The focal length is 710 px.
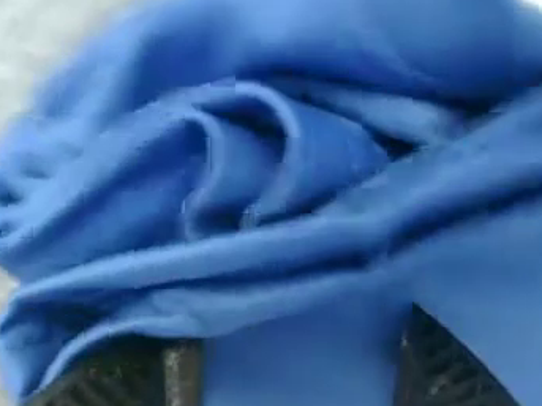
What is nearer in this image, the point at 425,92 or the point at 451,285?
the point at 425,92

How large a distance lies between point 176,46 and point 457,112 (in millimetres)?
42

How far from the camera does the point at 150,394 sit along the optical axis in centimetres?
10.8

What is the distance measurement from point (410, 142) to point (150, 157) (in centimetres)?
3.9

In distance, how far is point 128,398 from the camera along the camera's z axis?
10.3cm

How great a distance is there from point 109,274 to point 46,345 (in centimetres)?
1.9

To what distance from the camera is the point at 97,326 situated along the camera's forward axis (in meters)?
0.112

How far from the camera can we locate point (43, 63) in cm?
12.1

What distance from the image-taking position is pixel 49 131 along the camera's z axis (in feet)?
0.361

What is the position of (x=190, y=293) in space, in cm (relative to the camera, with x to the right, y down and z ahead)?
(-1.2, 1.4, 10.8)

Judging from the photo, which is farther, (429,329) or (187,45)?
(429,329)

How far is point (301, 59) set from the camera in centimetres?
10.1

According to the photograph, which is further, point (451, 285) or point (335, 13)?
point (451, 285)

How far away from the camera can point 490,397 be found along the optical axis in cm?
10.4

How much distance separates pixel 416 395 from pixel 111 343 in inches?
1.90

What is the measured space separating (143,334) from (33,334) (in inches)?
0.68

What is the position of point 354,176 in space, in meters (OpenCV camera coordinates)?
(0.012, -0.004, 0.106)

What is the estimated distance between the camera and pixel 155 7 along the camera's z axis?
10.2 centimetres

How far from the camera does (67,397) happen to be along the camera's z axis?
0.100 meters

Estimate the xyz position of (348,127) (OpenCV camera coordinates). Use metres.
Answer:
(0.011, -0.011, 0.105)
